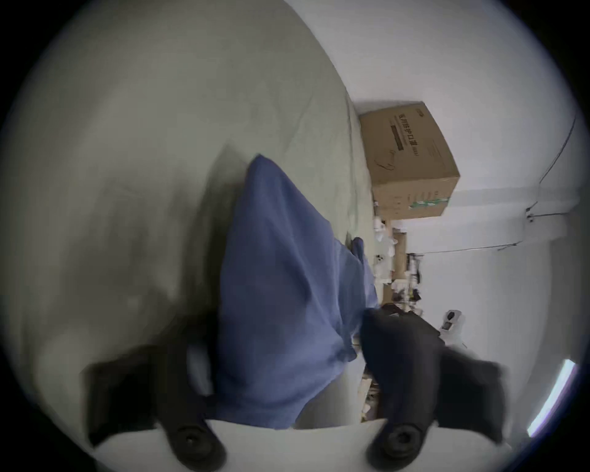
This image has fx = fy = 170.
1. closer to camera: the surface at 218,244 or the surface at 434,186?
Should be the surface at 218,244.
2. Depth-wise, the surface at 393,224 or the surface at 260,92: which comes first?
The surface at 260,92 is nearer the lens.
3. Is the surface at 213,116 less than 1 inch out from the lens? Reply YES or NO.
NO
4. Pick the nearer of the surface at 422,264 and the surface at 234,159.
The surface at 234,159, by the look of it.
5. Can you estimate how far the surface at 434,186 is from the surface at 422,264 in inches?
Around 87.9 inches.
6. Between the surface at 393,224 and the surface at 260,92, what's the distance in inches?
~70.3 inches
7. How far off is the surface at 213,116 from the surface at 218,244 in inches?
Around 3.2 inches, point to point.
